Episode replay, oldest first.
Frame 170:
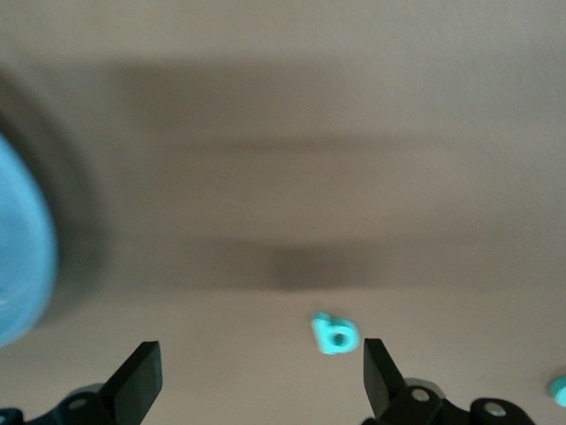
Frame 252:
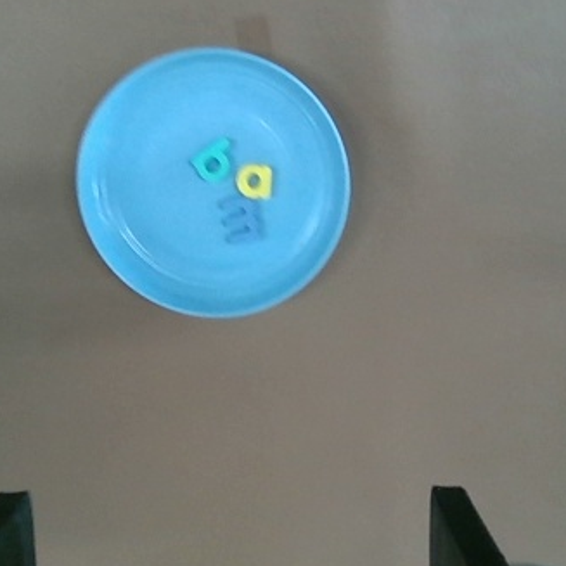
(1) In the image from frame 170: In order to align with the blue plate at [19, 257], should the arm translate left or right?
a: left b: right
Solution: a: left
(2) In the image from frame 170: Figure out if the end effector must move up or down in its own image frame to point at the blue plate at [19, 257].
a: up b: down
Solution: a: up
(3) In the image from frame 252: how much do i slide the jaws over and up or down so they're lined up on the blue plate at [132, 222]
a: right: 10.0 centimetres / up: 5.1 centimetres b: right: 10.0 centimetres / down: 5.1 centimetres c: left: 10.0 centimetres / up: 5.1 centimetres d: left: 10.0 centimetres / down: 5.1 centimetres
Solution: c: left: 10.0 centimetres / up: 5.1 centimetres
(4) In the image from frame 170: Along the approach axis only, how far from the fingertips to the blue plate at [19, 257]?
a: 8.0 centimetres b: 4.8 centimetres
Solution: b: 4.8 centimetres
